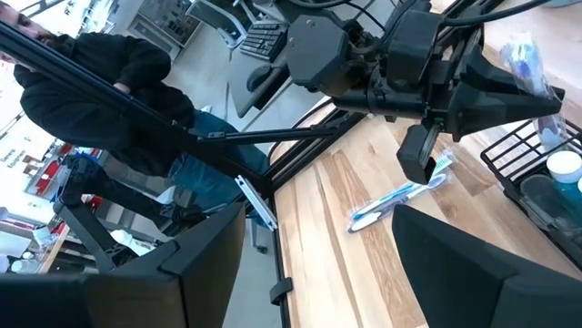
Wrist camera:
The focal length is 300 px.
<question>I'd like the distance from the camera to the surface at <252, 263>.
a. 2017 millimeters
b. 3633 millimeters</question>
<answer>a.</answer>
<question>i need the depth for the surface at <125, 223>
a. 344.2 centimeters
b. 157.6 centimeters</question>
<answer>a.</answer>
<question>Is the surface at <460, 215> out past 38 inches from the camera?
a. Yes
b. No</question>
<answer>b.</answer>
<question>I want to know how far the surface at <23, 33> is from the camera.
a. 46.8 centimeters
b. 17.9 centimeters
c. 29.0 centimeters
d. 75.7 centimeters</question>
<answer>a.</answer>
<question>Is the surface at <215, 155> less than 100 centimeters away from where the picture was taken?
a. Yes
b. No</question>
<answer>a.</answer>
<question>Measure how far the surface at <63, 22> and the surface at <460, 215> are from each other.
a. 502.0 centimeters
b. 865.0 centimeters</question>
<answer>a.</answer>
